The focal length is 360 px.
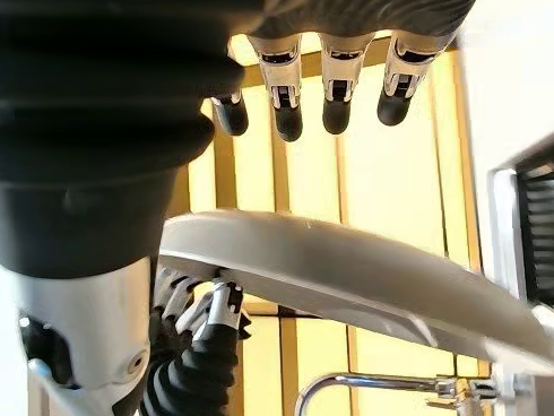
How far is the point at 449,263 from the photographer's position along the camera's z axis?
14.4 centimetres

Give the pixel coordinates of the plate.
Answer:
(339, 274)

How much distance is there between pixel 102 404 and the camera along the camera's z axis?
11.1 cm

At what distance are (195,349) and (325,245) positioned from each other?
7.38 inches

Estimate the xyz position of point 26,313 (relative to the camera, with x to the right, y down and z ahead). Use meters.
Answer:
(-0.056, 0.024, 0.081)

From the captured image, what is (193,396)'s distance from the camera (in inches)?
10.26

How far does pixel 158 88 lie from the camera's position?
0.191 feet

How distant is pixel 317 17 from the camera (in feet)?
0.28

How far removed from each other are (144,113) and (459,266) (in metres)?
0.14

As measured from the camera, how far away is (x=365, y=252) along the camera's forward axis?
136 mm

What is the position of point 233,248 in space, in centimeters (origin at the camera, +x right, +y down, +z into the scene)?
(-1.8, 1.7, 15.0)

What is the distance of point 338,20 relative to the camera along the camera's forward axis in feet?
0.29

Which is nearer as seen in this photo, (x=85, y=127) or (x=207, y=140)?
(x=85, y=127)

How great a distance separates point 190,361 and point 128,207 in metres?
0.24

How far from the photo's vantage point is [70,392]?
3.88 inches

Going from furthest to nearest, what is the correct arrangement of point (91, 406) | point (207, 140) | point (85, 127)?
1. point (91, 406)
2. point (207, 140)
3. point (85, 127)

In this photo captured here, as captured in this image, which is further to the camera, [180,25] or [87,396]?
[87,396]

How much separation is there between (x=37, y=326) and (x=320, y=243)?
9.2cm
